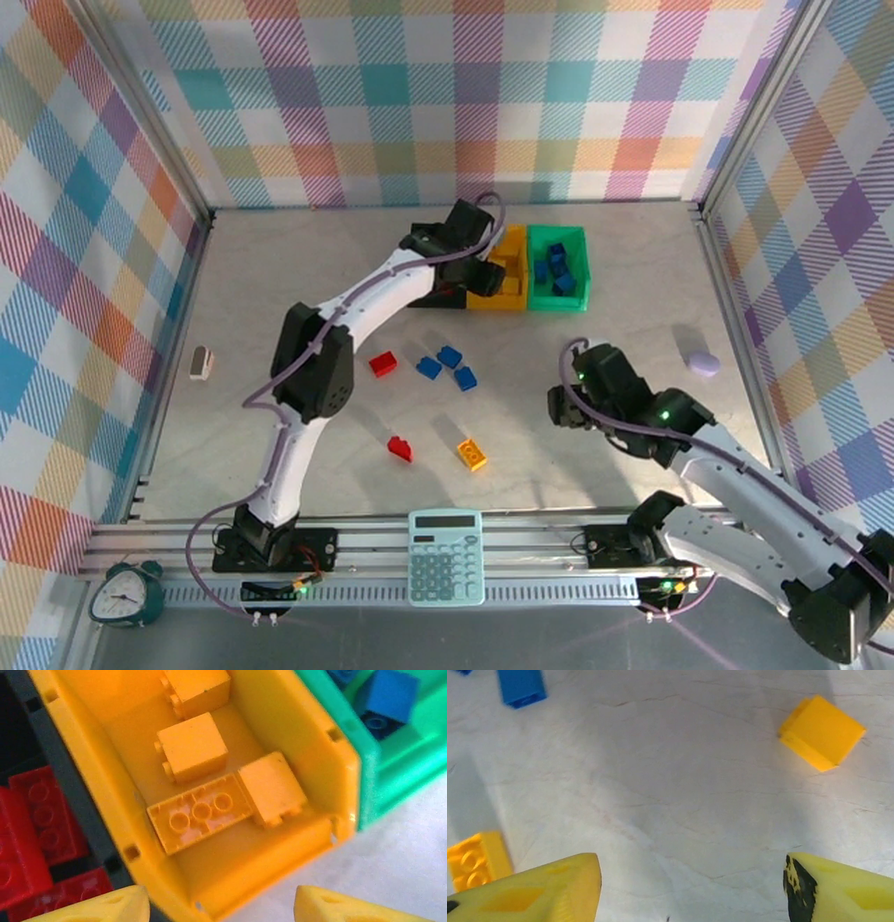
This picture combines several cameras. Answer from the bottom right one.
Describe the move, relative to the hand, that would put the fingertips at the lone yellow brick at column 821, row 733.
right: 8.3 cm, then up: 0.2 cm, then forward: 10.8 cm

